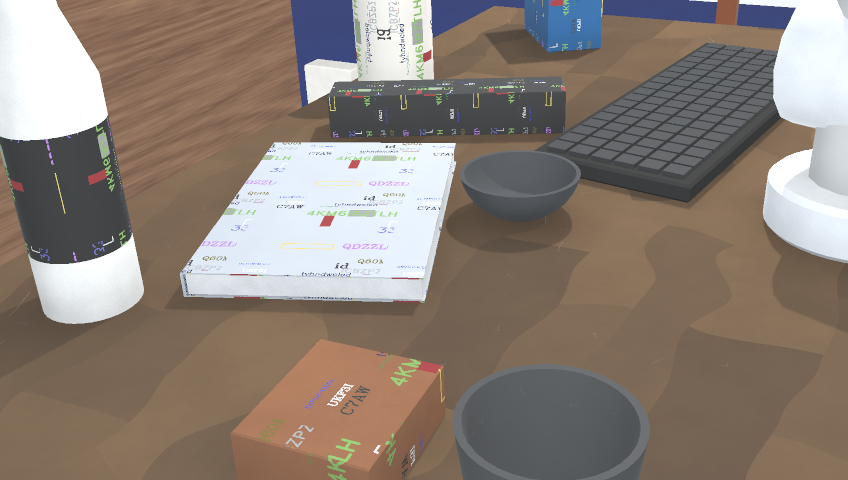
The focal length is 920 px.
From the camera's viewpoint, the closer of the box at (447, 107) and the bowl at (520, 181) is the bowl.
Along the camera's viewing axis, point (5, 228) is 1016 millimeters out.
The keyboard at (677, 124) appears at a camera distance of 749 millimeters.
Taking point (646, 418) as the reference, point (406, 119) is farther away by 474 millimeters.
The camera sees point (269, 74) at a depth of 1373 millimeters.
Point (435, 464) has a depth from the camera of 421 millimeters.
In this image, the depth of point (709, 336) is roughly 504 millimeters.
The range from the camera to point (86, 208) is 516 millimeters.
